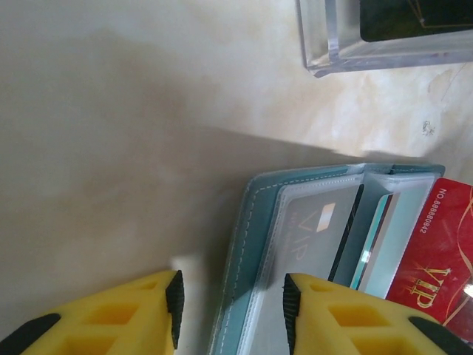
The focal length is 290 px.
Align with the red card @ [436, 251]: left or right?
right
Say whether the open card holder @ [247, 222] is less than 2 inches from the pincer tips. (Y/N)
Y
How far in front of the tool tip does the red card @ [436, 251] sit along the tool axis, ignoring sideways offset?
2.5 inches
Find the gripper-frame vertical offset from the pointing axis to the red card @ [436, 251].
1.5 inches down
